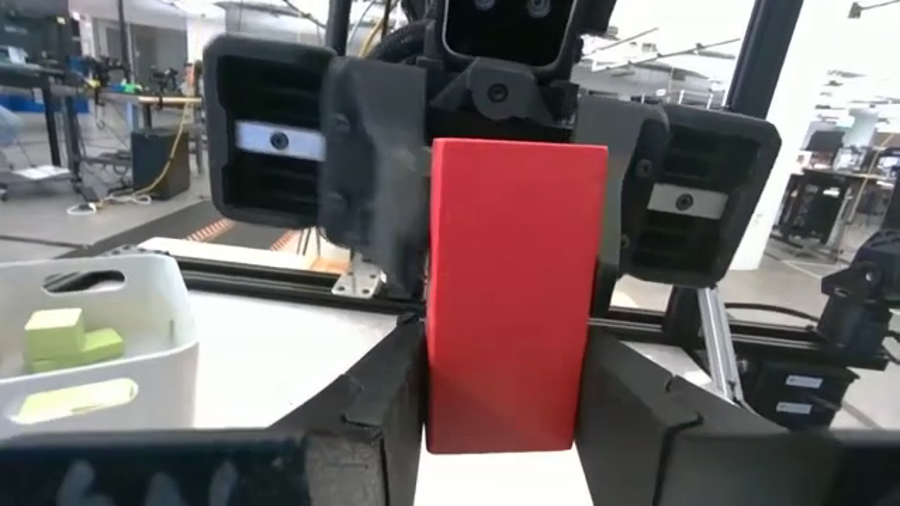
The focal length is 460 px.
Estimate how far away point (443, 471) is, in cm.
32.6
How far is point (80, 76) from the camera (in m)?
3.68
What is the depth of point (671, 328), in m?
0.56
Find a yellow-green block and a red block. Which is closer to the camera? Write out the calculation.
Yellow-green block: pixel (54, 328), depth ~ 36.2 cm
Red block: pixel (516, 190), depth ~ 8.2 cm
Depths: 8.2 < 36.2
Closer to the camera: red block
